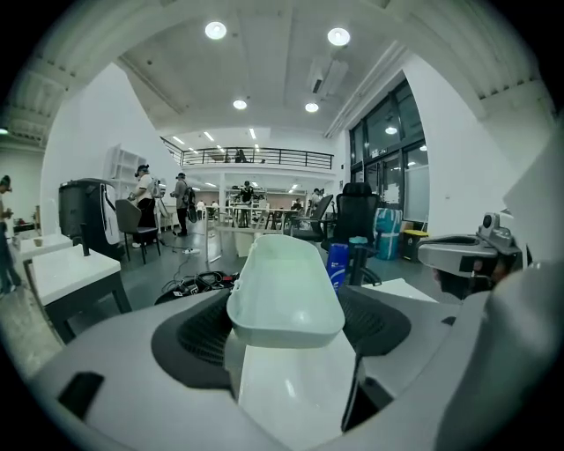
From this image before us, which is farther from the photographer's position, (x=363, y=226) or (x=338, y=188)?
(x=338, y=188)

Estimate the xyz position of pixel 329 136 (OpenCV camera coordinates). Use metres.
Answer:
(2.211, -4.244, 5.447)

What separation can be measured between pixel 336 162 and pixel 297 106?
2936 millimetres

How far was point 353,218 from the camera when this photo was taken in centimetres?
143.2

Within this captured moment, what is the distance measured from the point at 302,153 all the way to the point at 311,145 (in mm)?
630

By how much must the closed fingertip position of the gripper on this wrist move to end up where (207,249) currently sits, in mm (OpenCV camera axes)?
(-1000, 270, 1508)

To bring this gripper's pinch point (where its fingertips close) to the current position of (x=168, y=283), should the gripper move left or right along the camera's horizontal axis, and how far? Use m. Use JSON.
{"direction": "left", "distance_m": 1.096}

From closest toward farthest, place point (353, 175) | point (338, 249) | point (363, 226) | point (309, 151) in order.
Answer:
point (338, 249), point (363, 226), point (353, 175), point (309, 151)

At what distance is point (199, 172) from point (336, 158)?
19.732 ft

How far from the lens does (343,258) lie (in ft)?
1.113

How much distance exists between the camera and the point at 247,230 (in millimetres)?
1819

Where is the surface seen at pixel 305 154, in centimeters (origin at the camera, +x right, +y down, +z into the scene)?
(103.7, -321.8, 558.9)

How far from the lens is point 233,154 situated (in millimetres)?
5470

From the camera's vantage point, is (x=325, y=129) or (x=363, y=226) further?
(x=325, y=129)

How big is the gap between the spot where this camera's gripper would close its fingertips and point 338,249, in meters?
0.272

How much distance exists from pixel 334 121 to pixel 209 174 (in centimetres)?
567.9

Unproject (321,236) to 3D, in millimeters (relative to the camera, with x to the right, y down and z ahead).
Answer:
(460, 133, 1545)

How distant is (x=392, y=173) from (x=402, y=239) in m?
2.035

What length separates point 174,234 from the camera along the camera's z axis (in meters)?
2.673

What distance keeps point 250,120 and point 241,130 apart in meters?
0.700

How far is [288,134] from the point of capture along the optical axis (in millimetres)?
5468

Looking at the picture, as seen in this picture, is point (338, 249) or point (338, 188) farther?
point (338, 188)

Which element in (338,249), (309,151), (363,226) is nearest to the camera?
(338,249)

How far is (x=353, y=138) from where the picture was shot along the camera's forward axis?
4.619 m

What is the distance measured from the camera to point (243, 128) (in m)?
5.190

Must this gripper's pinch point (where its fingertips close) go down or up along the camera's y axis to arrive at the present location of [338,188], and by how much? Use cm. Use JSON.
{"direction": "up", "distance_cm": 165.5}

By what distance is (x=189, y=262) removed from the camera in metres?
1.509
